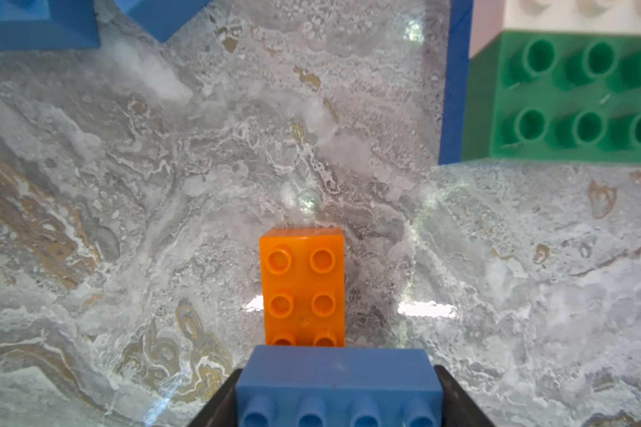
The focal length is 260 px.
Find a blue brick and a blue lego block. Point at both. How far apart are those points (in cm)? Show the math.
Blue brick: pixel (161, 16), depth ≈ 9.4 cm
Blue lego block: pixel (336, 407), depth ≈ 7.8 cm
Difference in the image plane ≈ 13.7 cm
Depth difference = 9.4 - 7.8 = 1.6 cm
Straight-line distance = √(difference in the image plane² + depth difference²) = √(13.7² + 1.6²) = 13.8 cm
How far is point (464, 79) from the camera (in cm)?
9.2
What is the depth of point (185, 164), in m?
0.112
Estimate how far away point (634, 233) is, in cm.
12.1
